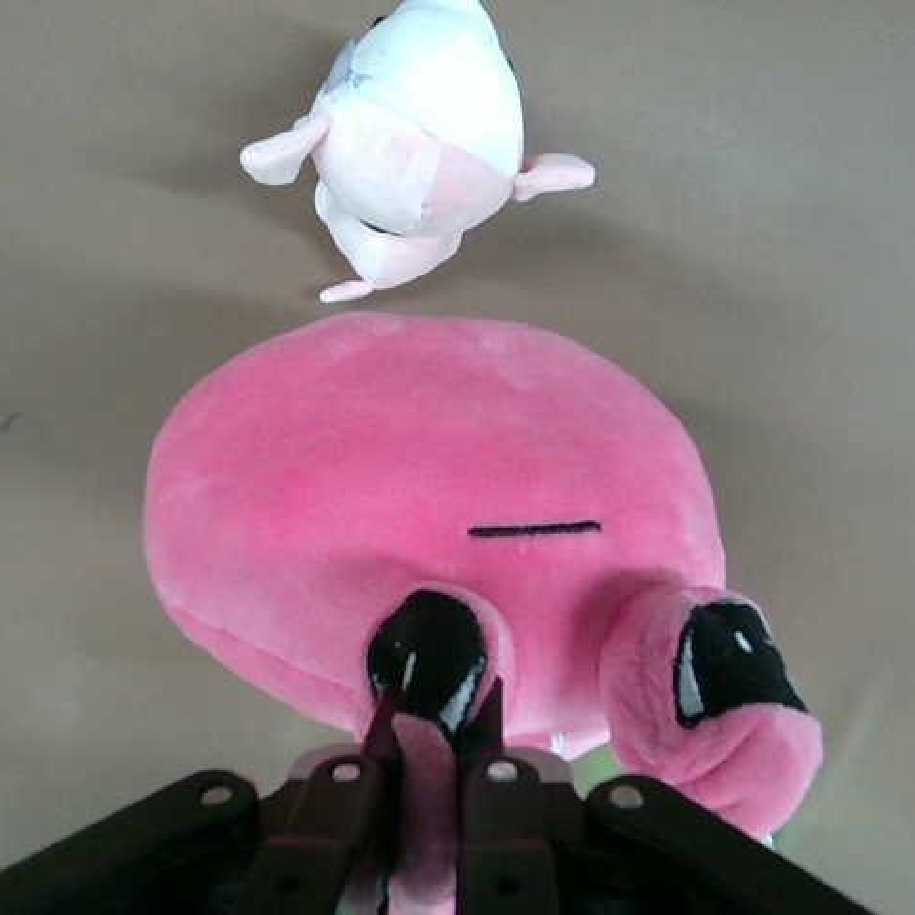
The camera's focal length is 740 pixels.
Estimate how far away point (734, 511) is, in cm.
64.1
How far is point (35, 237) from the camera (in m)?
0.446
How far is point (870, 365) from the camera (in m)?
0.621
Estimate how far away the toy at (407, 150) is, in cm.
33.5
